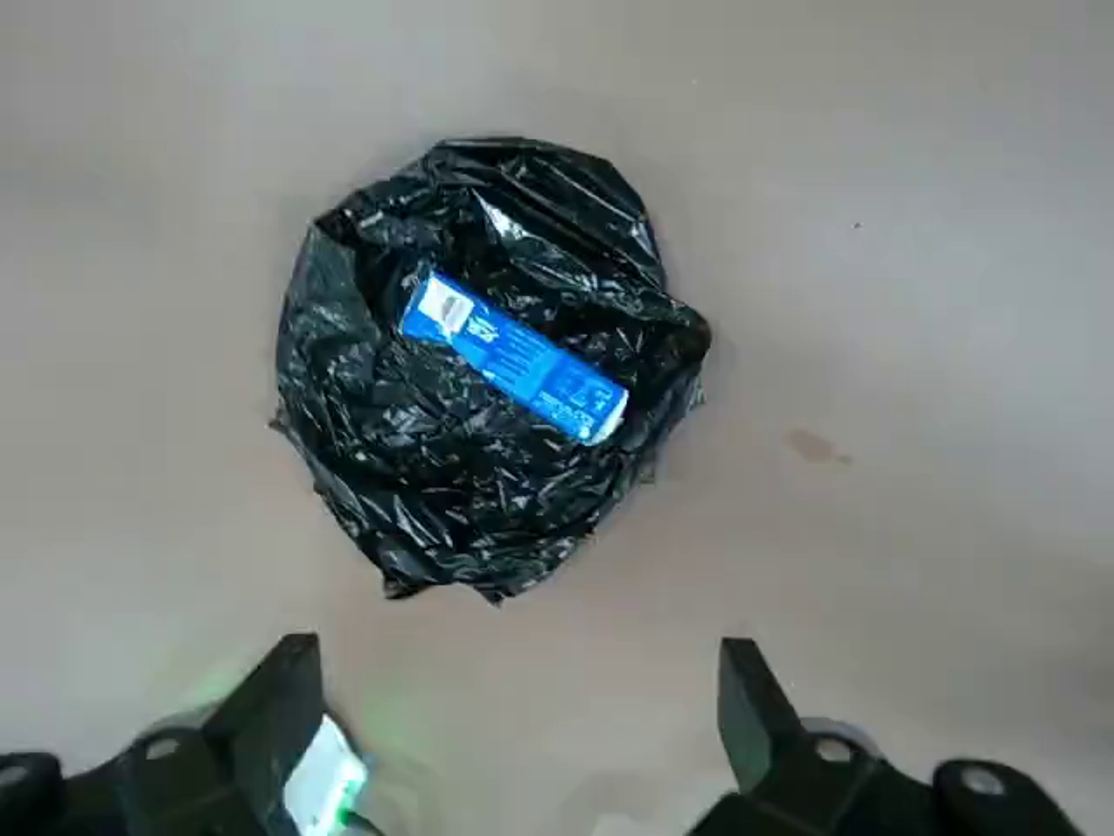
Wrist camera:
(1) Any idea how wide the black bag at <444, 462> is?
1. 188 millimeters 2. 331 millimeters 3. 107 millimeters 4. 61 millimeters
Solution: 2.
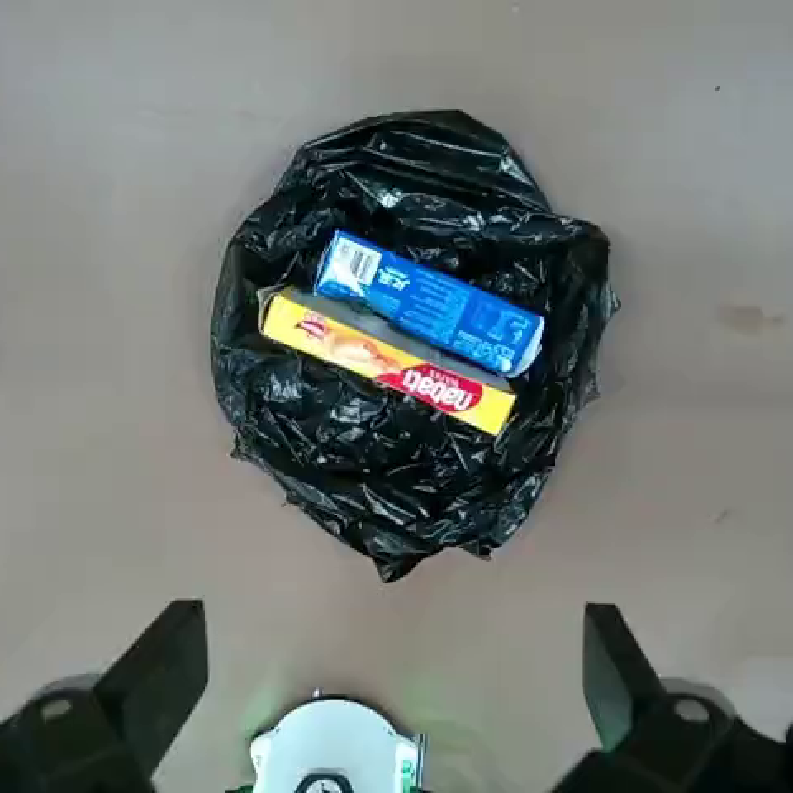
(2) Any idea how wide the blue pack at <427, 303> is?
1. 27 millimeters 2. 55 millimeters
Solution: 2.
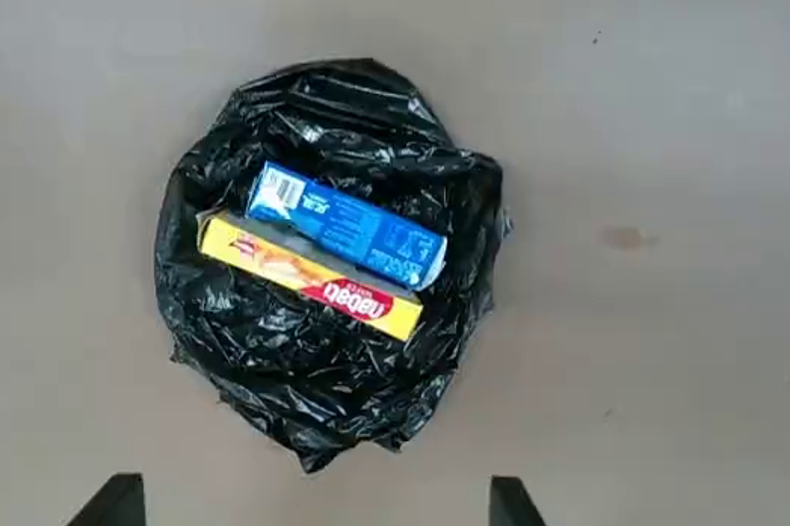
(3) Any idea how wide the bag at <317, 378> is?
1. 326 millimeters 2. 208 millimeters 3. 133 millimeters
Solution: 1.
